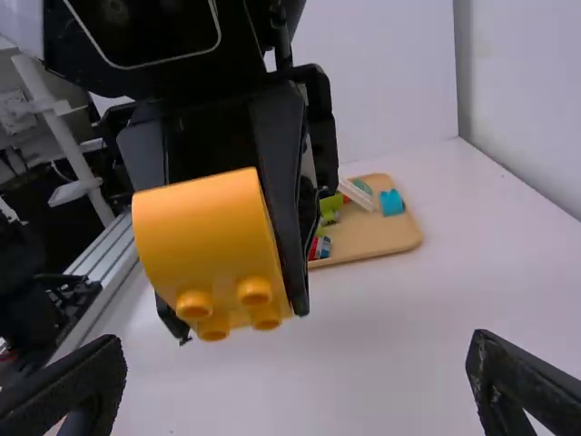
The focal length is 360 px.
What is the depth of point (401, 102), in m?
0.784
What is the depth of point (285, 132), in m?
0.130
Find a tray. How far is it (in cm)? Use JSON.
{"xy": [390, 238], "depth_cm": 52.8}
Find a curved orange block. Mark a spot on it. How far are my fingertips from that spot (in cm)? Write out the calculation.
Where the fingertips would meet: pixel (294, 352), depth ~ 9.5 cm
Curved orange block: pixel (204, 232), depth ~ 8.8 cm
Forward = object depth - fingertip depth = 8.8 - 9.5 = -0.7 cm
Right of the fingertips ~ -2.2 cm
Down from the fingertips ~ -3.2 cm
Distance = sqrt(forward**2 + right**2 + down**2) = sqrt((-0.7)**2 + (-2.2)**2 + (-3.2)**2) = 3.9 cm
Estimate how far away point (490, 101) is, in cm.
69.1
